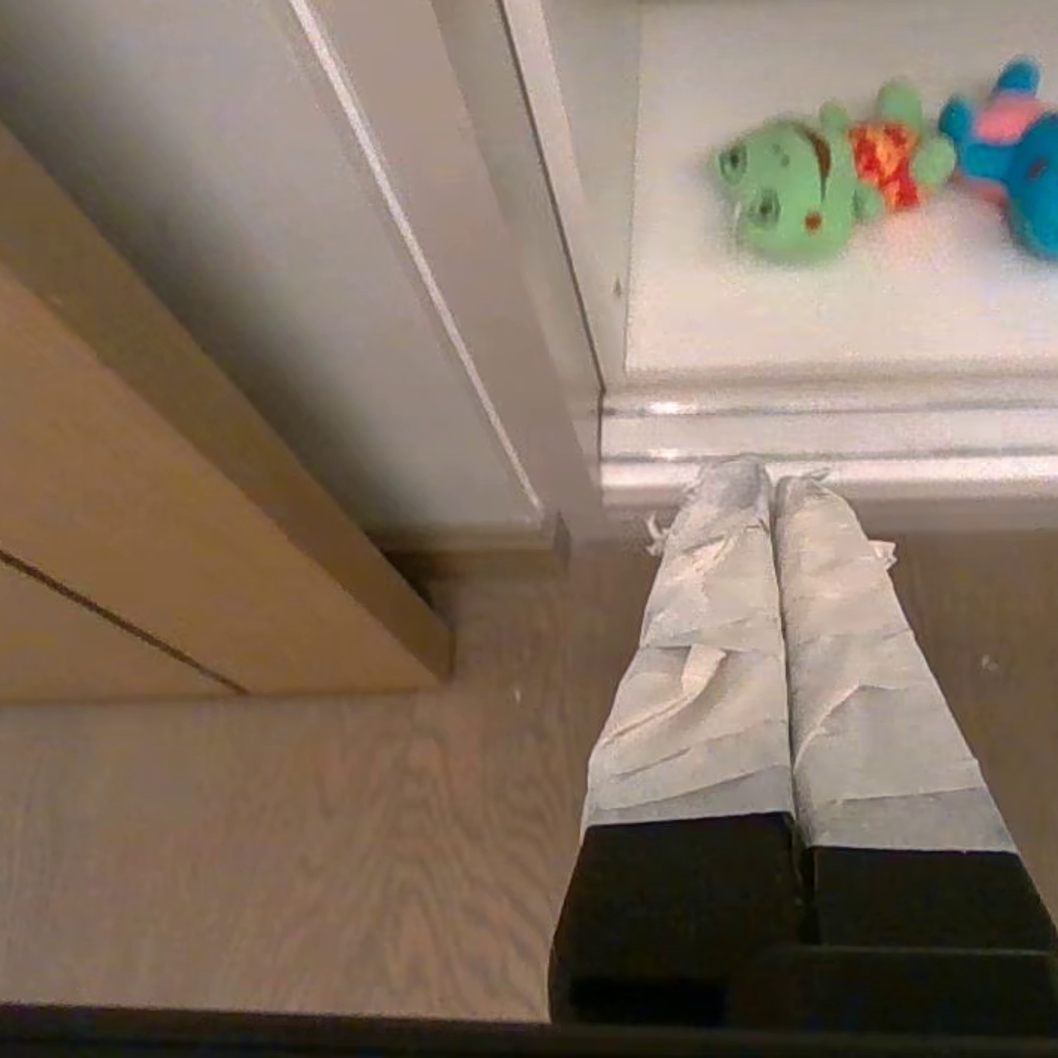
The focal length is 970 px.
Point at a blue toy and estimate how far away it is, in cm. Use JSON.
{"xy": [1042, 159], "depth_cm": 72.1}
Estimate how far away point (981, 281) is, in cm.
78.0
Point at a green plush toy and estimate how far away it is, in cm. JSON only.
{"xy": [823, 174], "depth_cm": 73.9}
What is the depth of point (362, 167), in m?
0.42
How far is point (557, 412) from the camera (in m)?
0.62
